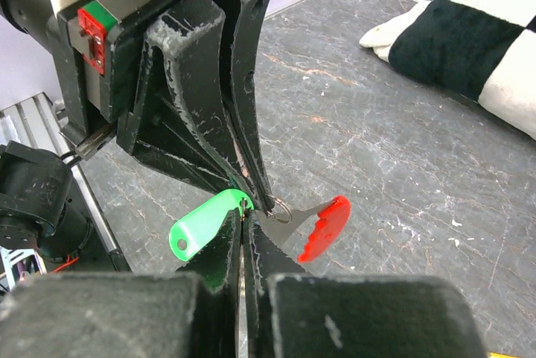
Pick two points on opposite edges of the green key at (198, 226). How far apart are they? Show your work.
Physical size: about 4.7 cm
Edges: (171, 249), (242, 192)
Size in the image = sqrt((242 - 171)^2 + (249 - 192)^2) = 91 px
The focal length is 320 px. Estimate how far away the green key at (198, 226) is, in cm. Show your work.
Depth = focal length * physical size / size in the image = 320 * 4.7 / 91 = 16.5 cm
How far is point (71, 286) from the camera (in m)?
0.033
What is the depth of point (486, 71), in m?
0.395
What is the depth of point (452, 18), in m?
0.409
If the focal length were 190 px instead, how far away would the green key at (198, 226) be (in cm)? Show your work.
Depth = focal length * physical size / size in the image = 190 * 4.7 / 91 = 9.8 cm
